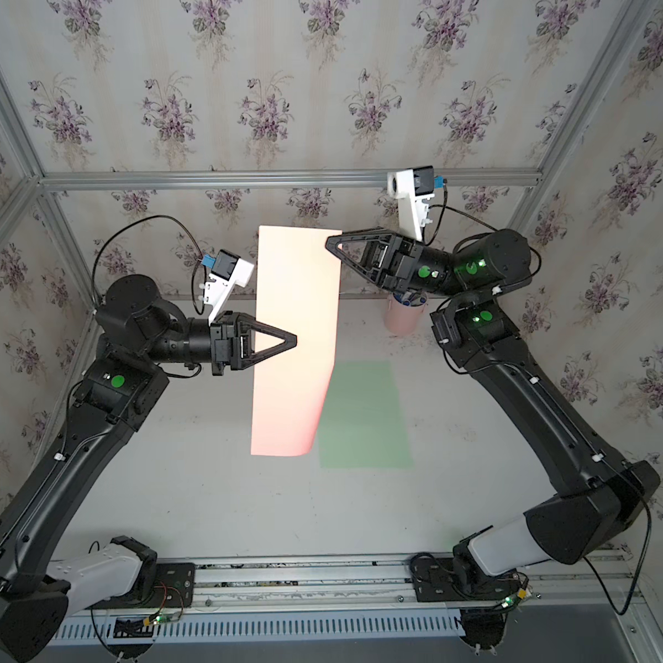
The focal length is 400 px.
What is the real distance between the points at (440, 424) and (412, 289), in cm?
54.9
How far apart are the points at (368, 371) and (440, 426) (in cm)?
23.0
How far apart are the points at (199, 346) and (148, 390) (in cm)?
7.9
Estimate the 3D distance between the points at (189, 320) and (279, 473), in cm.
50.5
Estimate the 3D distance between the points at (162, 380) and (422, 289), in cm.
35.1
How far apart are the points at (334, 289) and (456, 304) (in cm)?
15.3
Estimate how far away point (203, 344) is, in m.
0.493
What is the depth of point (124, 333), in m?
0.424
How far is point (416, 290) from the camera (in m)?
0.531
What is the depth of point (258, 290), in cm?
50.2
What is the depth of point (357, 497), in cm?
85.6
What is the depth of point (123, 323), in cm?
42.0
